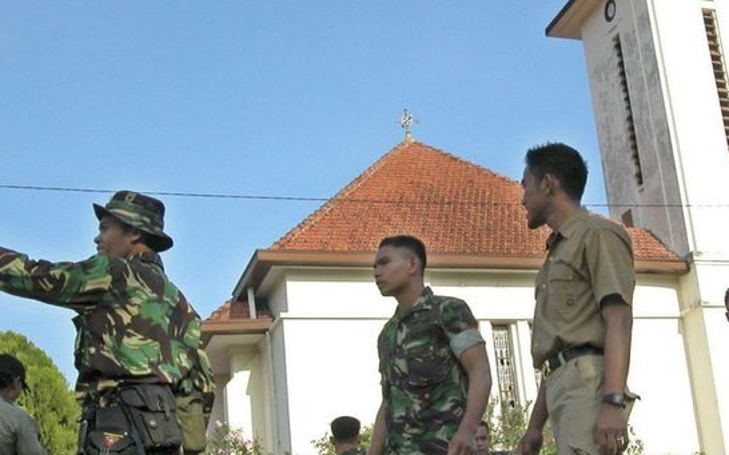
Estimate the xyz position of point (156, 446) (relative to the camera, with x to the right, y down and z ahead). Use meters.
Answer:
(-0.75, 0.79, 4.11)

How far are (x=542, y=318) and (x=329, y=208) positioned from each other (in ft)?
59.5

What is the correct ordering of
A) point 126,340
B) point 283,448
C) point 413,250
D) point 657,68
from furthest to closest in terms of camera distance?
point 657,68, point 283,448, point 413,250, point 126,340

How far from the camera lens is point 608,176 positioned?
25611 millimetres

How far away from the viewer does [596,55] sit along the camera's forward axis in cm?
2584

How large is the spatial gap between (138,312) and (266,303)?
56.7 feet

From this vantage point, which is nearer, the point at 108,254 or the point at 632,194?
the point at 108,254

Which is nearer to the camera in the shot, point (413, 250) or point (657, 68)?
point (413, 250)

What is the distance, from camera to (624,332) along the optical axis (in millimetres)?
4017

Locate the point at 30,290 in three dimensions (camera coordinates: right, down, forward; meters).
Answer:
(-1.12, 0.21, 3.89)

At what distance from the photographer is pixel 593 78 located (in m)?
25.9

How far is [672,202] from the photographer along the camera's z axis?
22.9m

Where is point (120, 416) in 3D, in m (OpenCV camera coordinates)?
(-0.87, 0.68, 4.09)

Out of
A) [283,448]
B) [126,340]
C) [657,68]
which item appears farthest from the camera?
[657,68]

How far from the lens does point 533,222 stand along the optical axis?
4.65 meters

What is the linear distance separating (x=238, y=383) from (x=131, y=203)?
17635 mm

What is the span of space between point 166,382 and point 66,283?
0.55m

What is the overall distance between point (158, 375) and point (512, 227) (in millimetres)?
18921

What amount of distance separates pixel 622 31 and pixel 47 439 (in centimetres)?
1462

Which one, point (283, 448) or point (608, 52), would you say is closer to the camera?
point (283, 448)

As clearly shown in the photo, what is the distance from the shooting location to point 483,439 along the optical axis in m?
4.59

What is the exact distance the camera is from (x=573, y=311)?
4.23m

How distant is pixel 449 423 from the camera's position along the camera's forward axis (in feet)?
15.2
